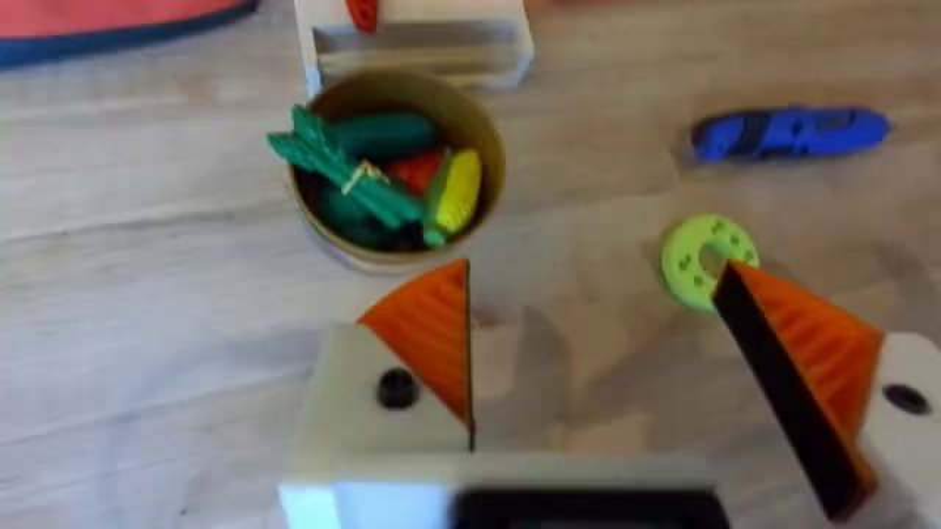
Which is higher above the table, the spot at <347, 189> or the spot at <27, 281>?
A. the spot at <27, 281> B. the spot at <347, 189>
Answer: B
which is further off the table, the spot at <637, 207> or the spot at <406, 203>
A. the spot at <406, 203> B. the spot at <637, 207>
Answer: A
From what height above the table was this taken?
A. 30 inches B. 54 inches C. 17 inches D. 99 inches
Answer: C
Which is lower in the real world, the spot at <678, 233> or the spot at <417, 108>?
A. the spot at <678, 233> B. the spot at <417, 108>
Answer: A
